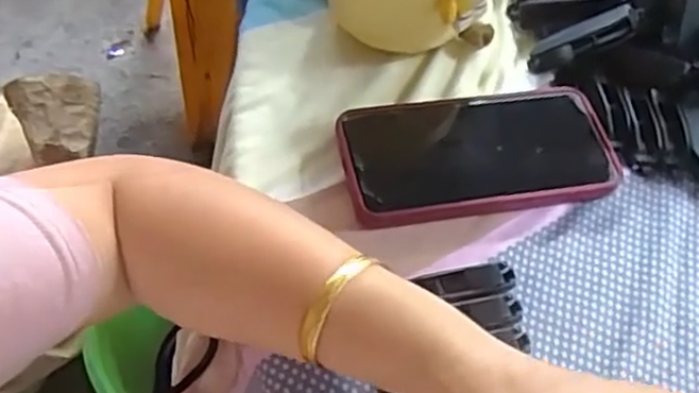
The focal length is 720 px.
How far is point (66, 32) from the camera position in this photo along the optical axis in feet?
5.465

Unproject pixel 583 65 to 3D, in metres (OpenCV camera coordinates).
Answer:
(0.155, -0.087, 0.476)

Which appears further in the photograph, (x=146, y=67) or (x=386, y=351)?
(x=146, y=67)

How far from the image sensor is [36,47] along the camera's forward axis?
64.38 inches

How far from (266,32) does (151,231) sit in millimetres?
206

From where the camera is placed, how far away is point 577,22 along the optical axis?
0.472 m

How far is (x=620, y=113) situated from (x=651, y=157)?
3.3 centimetres

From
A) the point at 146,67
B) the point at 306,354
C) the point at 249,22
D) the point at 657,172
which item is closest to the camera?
the point at 306,354

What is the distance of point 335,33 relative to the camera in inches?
19.52

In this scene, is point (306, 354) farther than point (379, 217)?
No

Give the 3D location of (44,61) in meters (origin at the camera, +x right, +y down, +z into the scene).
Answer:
(-0.697, -0.309, 1.639)

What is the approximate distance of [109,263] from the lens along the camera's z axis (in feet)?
1.093

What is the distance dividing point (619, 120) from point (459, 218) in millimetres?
129

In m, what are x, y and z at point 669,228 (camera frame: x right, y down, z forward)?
(0.188, 0.019, 0.422)

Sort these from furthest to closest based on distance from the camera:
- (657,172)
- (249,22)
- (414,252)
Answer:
(249,22)
(657,172)
(414,252)

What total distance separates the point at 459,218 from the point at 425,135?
5.5 centimetres

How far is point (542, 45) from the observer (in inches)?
18.84

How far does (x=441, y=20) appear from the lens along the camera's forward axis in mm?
452

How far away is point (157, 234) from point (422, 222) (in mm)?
145

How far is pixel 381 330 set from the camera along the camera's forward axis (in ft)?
0.936

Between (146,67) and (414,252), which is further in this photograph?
(146,67)

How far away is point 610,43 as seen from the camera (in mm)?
469
